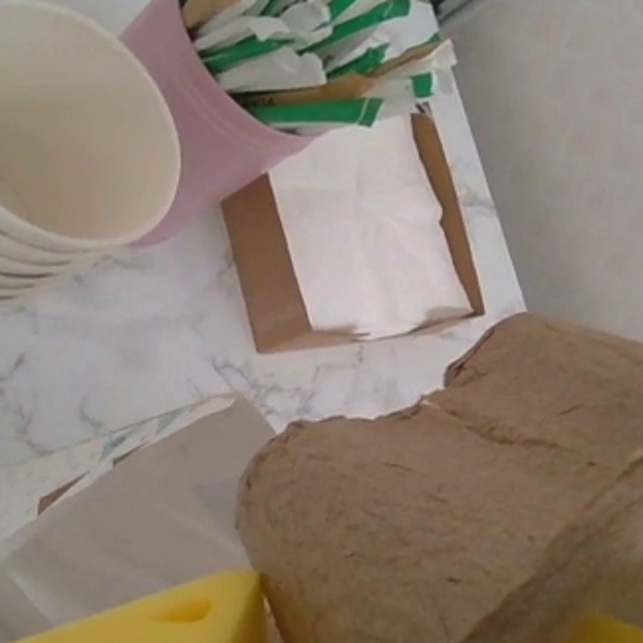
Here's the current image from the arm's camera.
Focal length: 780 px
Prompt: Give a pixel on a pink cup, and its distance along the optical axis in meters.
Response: (207, 145), 0.393 meters

